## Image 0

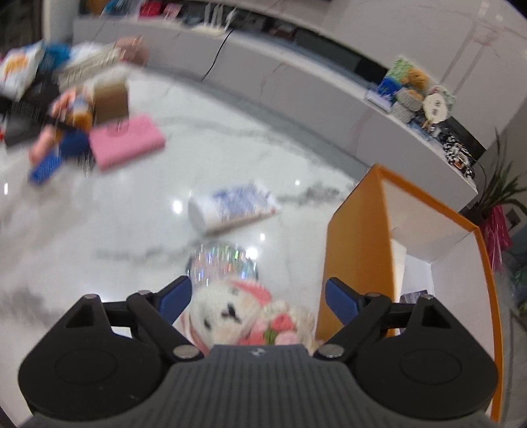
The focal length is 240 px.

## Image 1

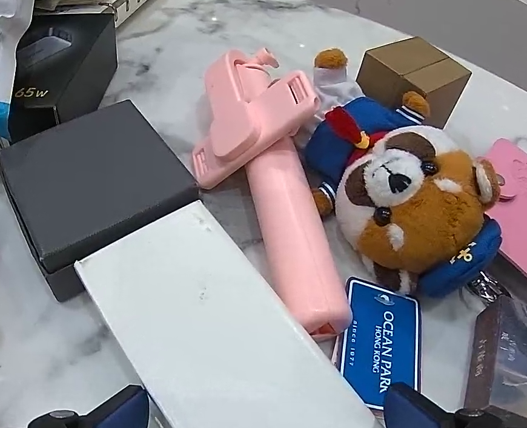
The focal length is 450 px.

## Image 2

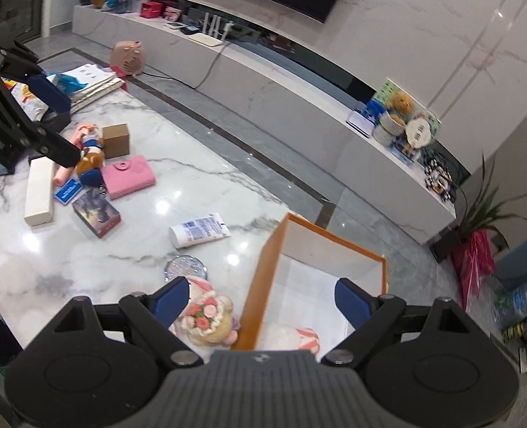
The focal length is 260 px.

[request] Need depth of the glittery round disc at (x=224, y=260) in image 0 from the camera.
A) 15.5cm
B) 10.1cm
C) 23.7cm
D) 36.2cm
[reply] C) 23.7cm
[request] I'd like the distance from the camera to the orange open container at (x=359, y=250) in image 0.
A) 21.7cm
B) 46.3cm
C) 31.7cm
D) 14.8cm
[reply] A) 21.7cm
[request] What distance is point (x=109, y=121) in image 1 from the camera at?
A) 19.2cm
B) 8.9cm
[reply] A) 19.2cm
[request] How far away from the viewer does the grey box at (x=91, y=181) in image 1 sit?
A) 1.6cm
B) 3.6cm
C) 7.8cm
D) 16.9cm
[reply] D) 16.9cm
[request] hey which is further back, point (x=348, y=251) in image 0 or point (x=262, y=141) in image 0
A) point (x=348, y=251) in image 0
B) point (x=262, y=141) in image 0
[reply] B) point (x=262, y=141) in image 0
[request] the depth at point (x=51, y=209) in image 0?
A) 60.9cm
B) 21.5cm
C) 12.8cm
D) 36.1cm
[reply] B) 21.5cm
